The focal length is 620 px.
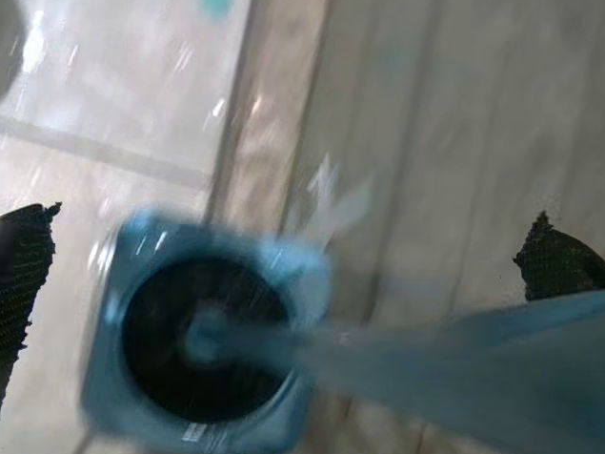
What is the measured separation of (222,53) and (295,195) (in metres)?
0.112

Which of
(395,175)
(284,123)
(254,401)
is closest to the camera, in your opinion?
(254,401)

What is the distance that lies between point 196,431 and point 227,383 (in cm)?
2.4

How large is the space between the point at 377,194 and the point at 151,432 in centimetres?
25.2

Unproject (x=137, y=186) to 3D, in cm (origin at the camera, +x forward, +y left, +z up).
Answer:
(40.5, 11.1, 2.7)

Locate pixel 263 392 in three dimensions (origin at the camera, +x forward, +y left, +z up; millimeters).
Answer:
(264, 17, -72)

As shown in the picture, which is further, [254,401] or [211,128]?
[211,128]

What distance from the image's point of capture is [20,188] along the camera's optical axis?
1.253 ft

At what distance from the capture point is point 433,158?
468mm

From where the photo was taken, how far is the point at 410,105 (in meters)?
0.461

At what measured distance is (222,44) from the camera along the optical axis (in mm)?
423

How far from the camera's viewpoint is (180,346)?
0.844 feet

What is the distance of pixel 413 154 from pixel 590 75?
0.183 metres

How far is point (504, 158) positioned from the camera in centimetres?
49.5

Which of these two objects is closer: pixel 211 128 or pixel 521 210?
pixel 211 128

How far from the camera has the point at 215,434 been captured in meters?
0.259

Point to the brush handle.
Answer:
[570,377]

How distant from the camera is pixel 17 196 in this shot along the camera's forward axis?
1.253ft
